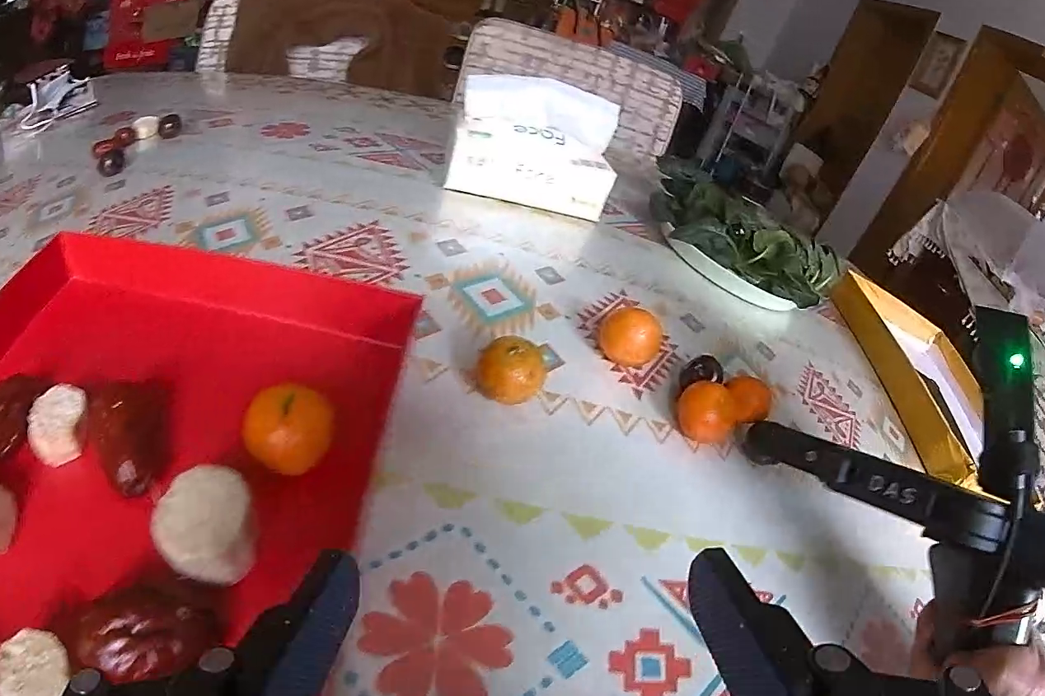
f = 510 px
Prompt: Judging from the image, how far is the smooth round orange located at (511,366) from the red box located at (95,310)?
Response: Best guess: 23.2 centimetres.

Prompt: Quick check: width of the smooth round orange located at (511,366)?
Response: Roughly 3.2 centimetres.

Prompt: Tell which is farther away: the tissue box located at (497,157) or the smooth round orange located at (511,366).
Response: I think the tissue box.

